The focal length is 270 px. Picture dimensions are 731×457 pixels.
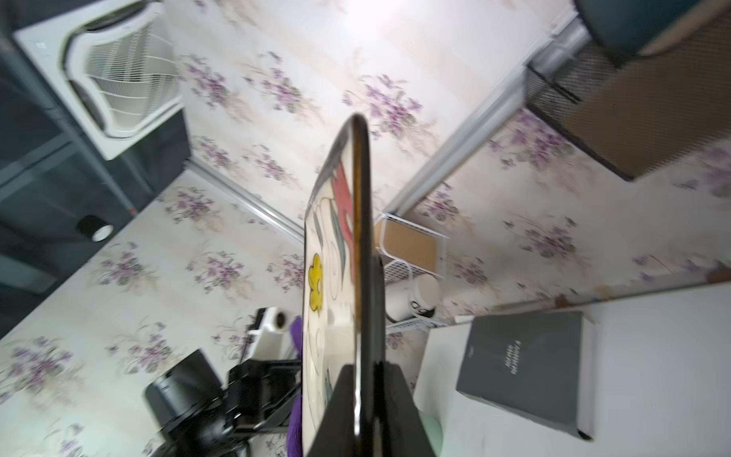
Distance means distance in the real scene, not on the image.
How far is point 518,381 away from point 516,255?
22.5cm

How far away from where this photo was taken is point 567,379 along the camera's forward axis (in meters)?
0.427

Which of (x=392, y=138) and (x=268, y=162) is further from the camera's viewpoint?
(x=268, y=162)

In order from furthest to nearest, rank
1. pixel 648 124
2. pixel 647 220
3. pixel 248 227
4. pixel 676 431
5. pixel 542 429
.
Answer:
pixel 248 227, pixel 542 429, pixel 647 220, pixel 676 431, pixel 648 124

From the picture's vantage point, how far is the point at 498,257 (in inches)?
23.51

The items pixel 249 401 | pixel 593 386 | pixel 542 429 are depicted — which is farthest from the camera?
pixel 542 429

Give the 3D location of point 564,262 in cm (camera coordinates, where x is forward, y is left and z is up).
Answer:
(52.1, -38.6, -6.2)

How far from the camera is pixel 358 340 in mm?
84

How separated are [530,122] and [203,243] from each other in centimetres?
83.4

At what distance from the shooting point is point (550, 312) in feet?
1.680

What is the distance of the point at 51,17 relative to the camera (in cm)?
128.2

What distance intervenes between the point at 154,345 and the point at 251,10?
726 mm

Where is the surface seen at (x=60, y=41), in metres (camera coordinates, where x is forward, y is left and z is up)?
(1.347, 1.547, 0.884)

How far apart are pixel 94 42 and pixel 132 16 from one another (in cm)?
26.7

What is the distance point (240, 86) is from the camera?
55.0 centimetres

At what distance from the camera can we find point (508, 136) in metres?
0.408

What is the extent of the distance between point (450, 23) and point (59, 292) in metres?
0.948

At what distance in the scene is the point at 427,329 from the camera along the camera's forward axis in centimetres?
96.0

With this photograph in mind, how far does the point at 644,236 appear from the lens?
41.6cm

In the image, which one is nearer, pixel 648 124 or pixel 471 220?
pixel 648 124

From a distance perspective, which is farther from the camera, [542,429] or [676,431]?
[542,429]

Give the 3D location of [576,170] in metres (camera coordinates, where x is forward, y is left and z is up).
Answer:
(0.399, -0.315, 0.080)

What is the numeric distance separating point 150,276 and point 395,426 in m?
0.859
